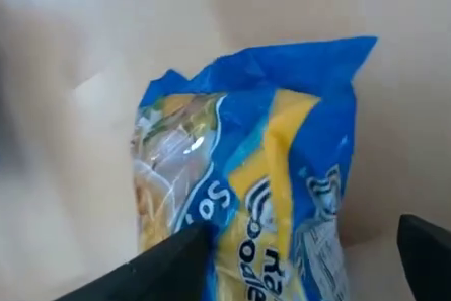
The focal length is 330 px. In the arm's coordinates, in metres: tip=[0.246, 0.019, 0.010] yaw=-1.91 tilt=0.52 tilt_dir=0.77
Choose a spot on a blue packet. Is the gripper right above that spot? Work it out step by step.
Blue packet: at (249, 204)
Where the gripper would land: (298, 238)
Offset right in the picture ≈ -0.006 m
Offset up in the picture ≈ 0.016 m
Picture right, in the arm's axes = (cos(yaw), sin(yaw)) = (cos(-1.91), sin(-1.91)) = (-0.333, -0.943)
Picture up, in the arm's axes = (-sin(yaw), cos(yaw)) = (0.943, -0.333)
Move = offset right × picture right + offset up × picture up = -0.006 × (-0.333, -0.943) + 0.016 × (0.943, -0.333) = (0.017, 0.000) m
Target = tip + move = (0.246, 0.019) + (0.017, 0.000) = (0.263, 0.019) m
Distance to move = √(0.017² + 0.000²) = 0.017 m
Lined up (within 0.02 m)? 0.017 < 0.02, so yes
